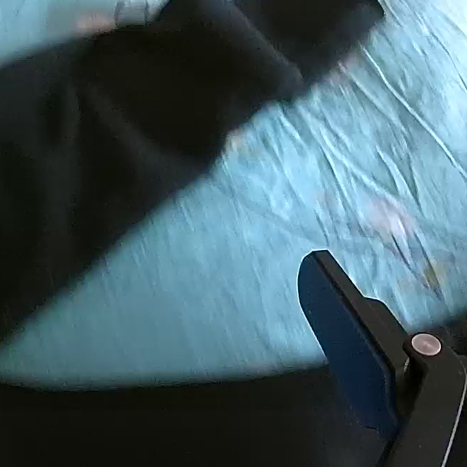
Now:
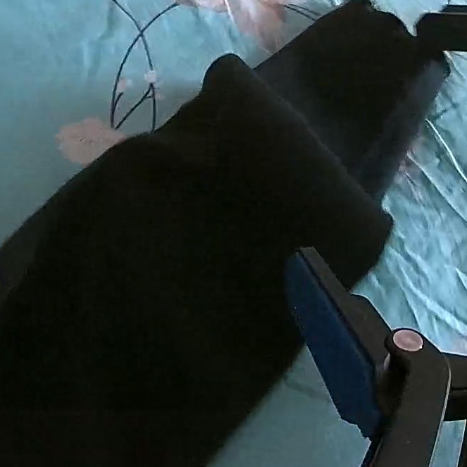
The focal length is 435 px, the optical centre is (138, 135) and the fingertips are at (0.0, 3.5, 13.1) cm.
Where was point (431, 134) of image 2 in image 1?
[363, 56]
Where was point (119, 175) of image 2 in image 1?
[110, 44]
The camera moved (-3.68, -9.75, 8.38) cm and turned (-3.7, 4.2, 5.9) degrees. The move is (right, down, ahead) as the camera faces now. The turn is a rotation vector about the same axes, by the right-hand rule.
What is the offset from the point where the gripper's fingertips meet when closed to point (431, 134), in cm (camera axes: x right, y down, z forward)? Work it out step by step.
Same point in image 1: (363, 56)
Lens distortion: too large to triangulate
Depth ≈ 22.8 cm
Right of the camera ≈ 18.3 cm
Down from the camera ≈ -0.1 cm
From the fingertips = (right, down, depth) − fingertips = (18.3, -0.1, 22.8) − (0.0, 3.5, 13.1) = (18.3, -3.6, 9.7) cm
If I closed now, would that point be between the fingertips? no
